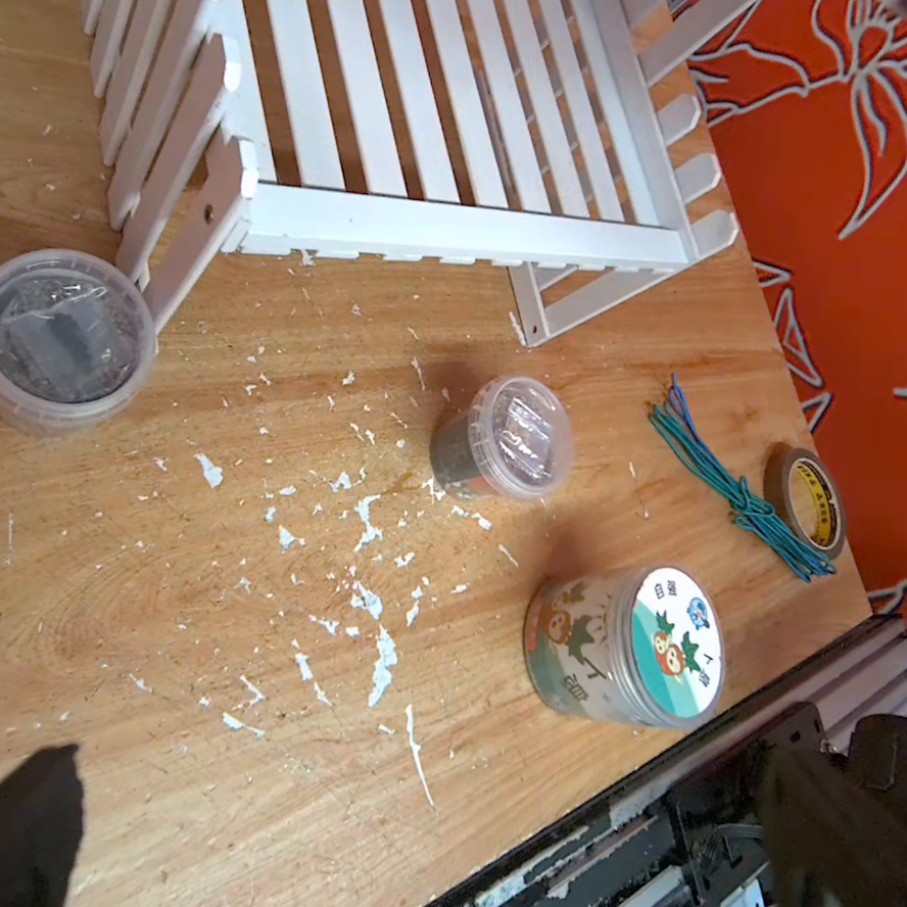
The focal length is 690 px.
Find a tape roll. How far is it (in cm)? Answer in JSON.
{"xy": [802, 491], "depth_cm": 66.4}
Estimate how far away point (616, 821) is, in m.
0.444
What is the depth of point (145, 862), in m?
0.296
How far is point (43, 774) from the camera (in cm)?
8.9
